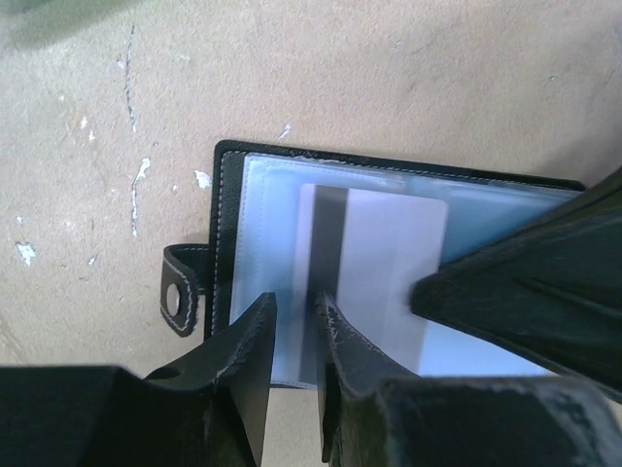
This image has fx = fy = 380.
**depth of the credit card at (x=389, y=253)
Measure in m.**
0.150 m

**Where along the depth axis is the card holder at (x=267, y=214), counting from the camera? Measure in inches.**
5.8 in

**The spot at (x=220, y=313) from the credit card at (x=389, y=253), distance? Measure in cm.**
7.3 cm

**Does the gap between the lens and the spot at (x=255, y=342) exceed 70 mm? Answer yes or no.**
yes

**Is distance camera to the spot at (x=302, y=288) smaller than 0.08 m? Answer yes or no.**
no

